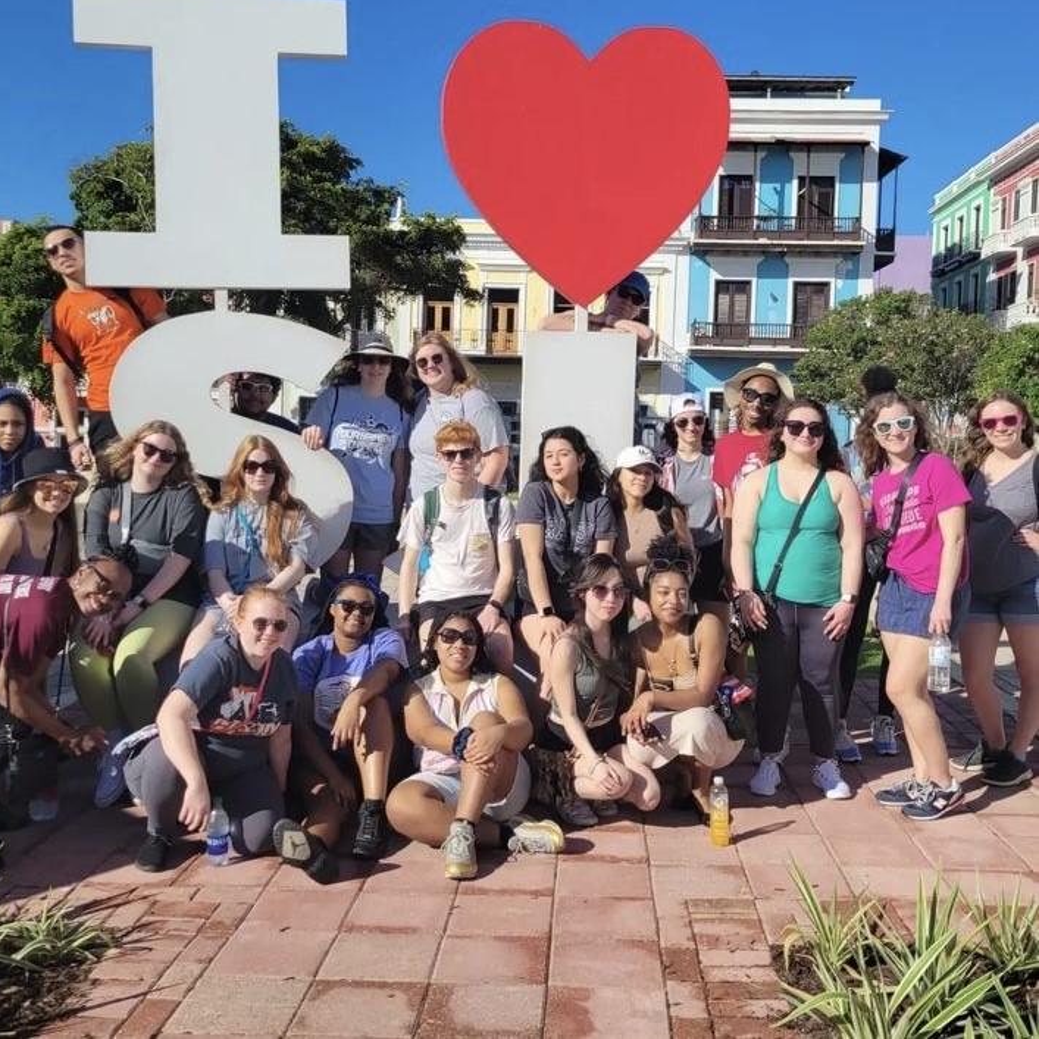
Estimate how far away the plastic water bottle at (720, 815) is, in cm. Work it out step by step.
Edges: (720, 775), (720, 846)
Physical size ≈ 25.7 cm
Size in pixels = 846 - 775 = 71 px
Focal length ≈ 1020 px
Distance from the camera = focal length × physical size / size in pixels = 1020 × 25.7 / 71 = 369.2 cm
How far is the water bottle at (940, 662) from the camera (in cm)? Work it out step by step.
Edges: (940, 637), (939, 694)
Physical size ≈ 22.0 cm
Size in pixels = √((940 - 939)² + (694 - 637)²) = 57 px
Distance from the camera = focal length × physical size / size in pixels = 1020 × 22.0 / 57 = 393.7 cm
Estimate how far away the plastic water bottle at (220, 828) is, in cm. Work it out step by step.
Edges: (217, 799), (219, 865)
Physical size ≈ 23.0 cm
Size in pixels = √((219 - 217)² + (865 - 799)²) = 66 px
Distance from the camera = focal length × physical size / size in pixels = 1020 × 23.0 / 66 = 355.5 cm
